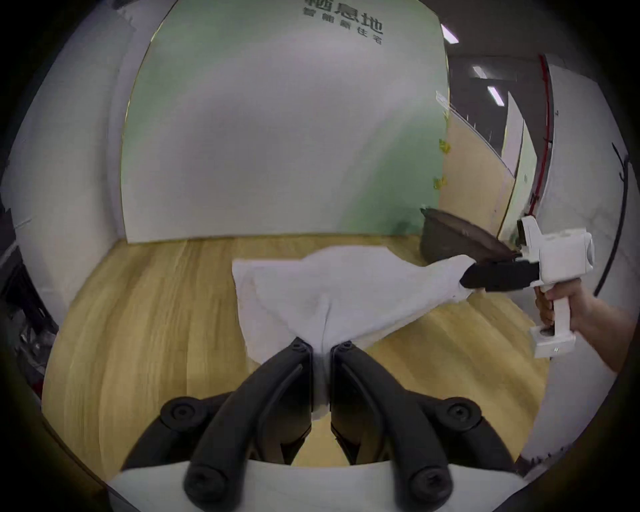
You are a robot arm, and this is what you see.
> Which of the surface at x=429, y=243 and the surface at x=400, y=398 is the camera farther from?
the surface at x=429, y=243
> Does the surface at x=266, y=243 sit beyond the 70 cm mark from the camera?
no
> What's the camera depth reading for the surface at x=211, y=386?
around 15.8 cm
> Q: distance between the surface at x=400, y=398 and the surface at x=184, y=267?
around 41.0 cm
> Work out how far the surface at x=238, y=250 is from the camera's viewpoint.
around 41.9 cm
> what is distance of the surface at x=234, y=367 to the camera
around 18.8 cm
> Along the viewing direction, how far away is the surface at x=184, y=267?
around 32.4 cm
